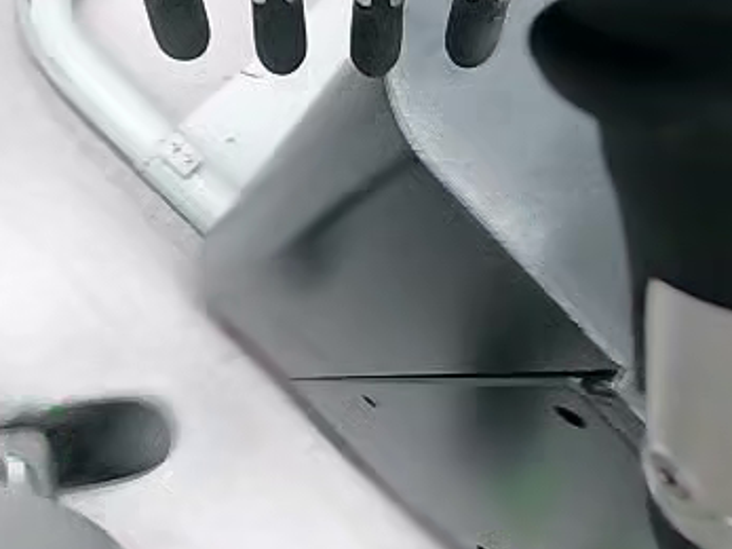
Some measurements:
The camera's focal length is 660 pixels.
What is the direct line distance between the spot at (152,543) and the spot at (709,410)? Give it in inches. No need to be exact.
About 22 inches.

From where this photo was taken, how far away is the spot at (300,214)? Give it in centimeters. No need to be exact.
About 34 centimeters.

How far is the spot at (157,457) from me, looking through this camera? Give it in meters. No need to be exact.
It's roughly 0.56 meters from the lens.

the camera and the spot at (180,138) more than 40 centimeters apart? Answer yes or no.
Yes

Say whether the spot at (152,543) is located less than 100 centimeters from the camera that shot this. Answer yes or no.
Yes

